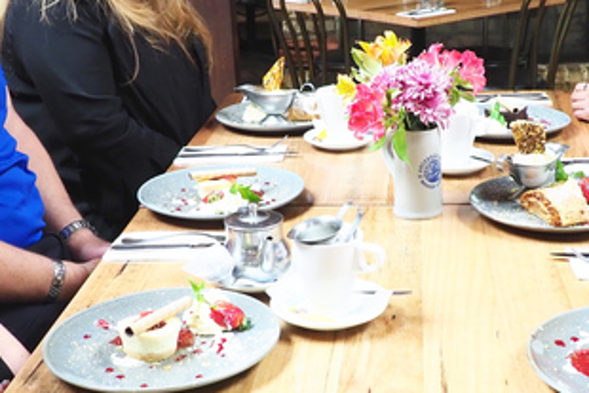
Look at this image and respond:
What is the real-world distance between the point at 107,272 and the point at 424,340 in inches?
20.6

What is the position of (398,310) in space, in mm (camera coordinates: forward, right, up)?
(1462, 136, -150)

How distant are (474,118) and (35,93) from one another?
1.06 m

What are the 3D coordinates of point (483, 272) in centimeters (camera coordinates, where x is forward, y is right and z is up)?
(157, 27, -11)

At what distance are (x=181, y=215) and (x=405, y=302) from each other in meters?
0.50

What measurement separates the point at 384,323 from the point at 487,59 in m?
5.40

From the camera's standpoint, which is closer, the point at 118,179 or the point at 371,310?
the point at 371,310

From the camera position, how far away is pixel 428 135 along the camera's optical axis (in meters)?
1.76

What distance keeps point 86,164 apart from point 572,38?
17.0 feet

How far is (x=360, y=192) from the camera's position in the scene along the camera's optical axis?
2015 millimetres

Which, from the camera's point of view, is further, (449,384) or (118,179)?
(118,179)

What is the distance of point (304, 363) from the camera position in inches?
52.0

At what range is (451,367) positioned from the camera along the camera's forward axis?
4.23 ft

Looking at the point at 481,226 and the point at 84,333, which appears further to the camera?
the point at 481,226

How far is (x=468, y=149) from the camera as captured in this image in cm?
209

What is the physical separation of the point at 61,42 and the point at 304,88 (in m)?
0.65

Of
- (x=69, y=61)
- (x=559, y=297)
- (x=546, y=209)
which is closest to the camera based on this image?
(x=559, y=297)

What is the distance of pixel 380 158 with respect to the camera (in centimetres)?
225

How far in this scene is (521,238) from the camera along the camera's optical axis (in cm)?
171

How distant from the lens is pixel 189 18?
9.09 ft

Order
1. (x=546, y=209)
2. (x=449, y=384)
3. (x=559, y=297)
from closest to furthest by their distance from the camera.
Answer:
(x=449, y=384), (x=559, y=297), (x=546, y=209)

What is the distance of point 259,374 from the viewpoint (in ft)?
4.26

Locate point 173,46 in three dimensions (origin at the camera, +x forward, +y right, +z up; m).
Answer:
(2.66, -0.28, 0.35)
